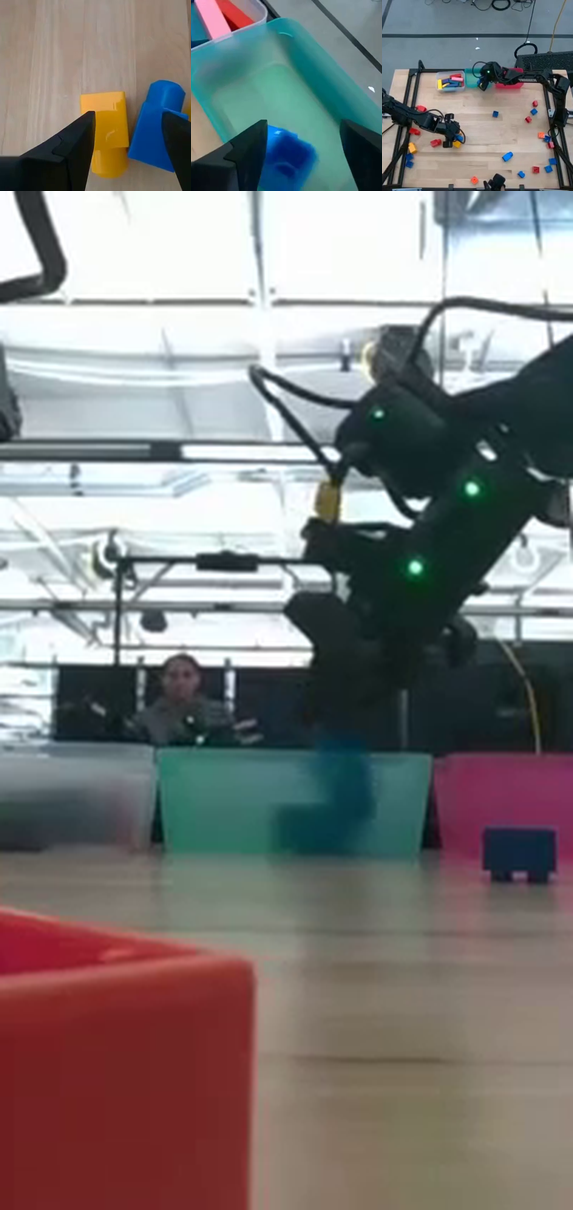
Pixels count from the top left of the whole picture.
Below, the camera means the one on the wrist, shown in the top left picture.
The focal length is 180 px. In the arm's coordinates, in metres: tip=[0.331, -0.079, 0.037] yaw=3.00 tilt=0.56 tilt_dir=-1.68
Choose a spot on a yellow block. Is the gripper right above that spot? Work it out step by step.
Yellow block: at (107, 129)
Spot straight below the gripper: (127, 123)
Gap right in the picture ≈ -0.014 m
Gap up in the picture ≈ -0.004 m
Picture right, in the arm's axes = (cos(yaw), sin(yaw)) = (cos(3.00), sin(3.00)) = (-0.990, 0.141)
Picture up, in the arm's axes = (-sin(yaw), cos(yaw)) = (-0.141, -0.990)
Move = gap right × picture right + gap up × picture up = -0.014 × (-0.990, 0.141) + (-0.004) × (-0.141, -0.990) = (0.014, 0.002) m
New position = tip + move = (0.331, -0.079) + (0.014, 0.002) = (0.345, -0.077) m
Length of the move = √(0.014² + 0.002²) = 0.014 m
Lined up (within 0.02 m)? 0.014 < 0.02, so yes
